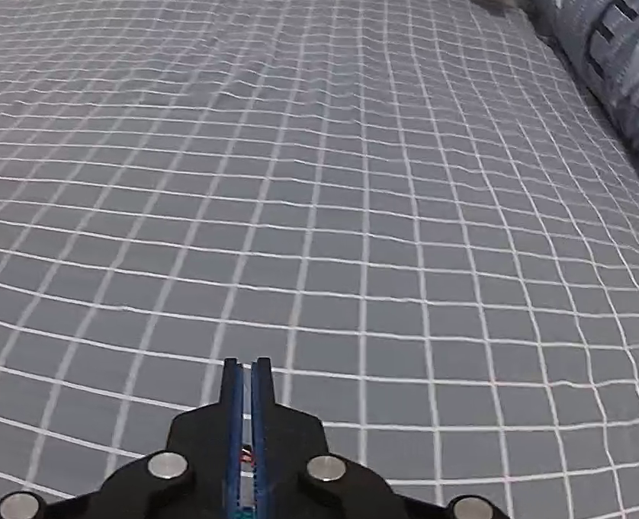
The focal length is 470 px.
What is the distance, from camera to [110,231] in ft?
1.253

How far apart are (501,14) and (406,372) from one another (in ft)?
3.184

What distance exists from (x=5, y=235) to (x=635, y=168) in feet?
2.825

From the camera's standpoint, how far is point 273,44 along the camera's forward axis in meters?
0.739

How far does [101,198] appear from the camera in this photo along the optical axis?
41.3 centimetres

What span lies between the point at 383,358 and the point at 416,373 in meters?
0.027

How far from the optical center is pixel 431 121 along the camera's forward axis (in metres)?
0.620

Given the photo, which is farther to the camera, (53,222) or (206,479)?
(53,222)

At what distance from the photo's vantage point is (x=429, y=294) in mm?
377

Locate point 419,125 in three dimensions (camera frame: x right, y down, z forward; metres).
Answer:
(0.137, -0.179, 0.606)

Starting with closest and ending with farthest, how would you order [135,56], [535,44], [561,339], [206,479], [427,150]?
[206,479] → [561,339] → [427,150] → [135,56] → [535,44]

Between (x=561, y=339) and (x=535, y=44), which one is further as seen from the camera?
(x=535, y=44)

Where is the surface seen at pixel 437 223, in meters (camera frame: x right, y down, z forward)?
(0.116, -0.035, 0.452)

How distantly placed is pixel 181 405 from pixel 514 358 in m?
0.246

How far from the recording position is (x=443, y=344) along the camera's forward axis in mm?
341

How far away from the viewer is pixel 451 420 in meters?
0.296

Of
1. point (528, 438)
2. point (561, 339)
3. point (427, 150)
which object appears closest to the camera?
point (528, 438)

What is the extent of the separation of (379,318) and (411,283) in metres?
0.051

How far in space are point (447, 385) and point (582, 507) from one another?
139 mm

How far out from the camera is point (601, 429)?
11.71 inches

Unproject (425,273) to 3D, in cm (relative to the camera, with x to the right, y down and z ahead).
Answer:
(9.1, 1.2, 39.5)

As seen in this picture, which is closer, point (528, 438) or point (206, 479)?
point (206, 479)

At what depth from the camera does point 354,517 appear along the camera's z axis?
0.066 m
